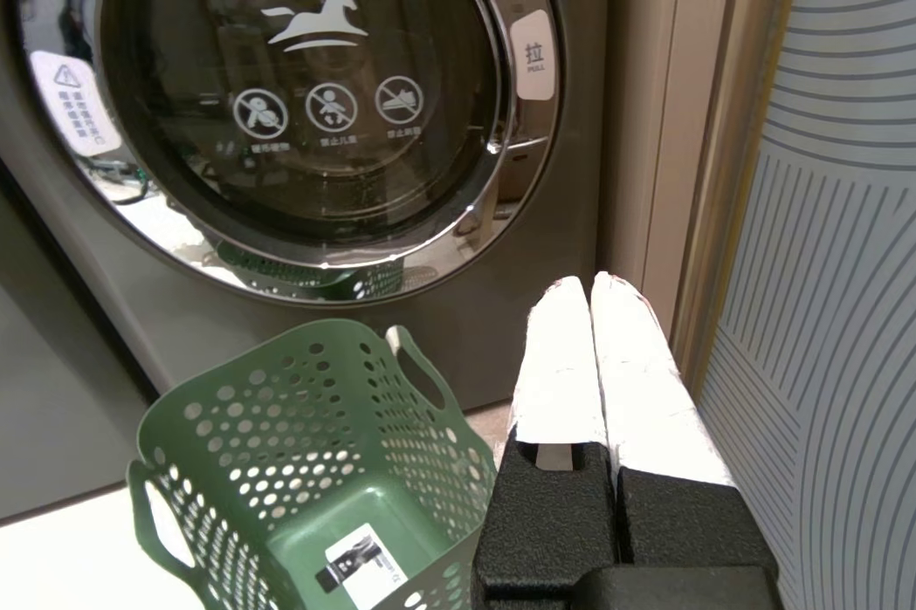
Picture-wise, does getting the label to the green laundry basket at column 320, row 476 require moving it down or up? down
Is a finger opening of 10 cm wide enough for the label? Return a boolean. true
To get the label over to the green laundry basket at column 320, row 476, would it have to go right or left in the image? right
